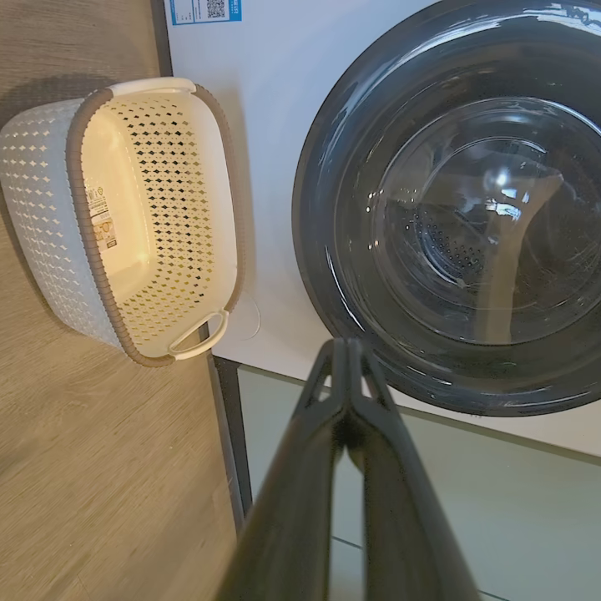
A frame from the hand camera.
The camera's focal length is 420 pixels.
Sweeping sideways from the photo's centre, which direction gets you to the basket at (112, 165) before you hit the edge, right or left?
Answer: left
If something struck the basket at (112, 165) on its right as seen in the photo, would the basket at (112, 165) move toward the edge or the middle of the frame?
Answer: the edge
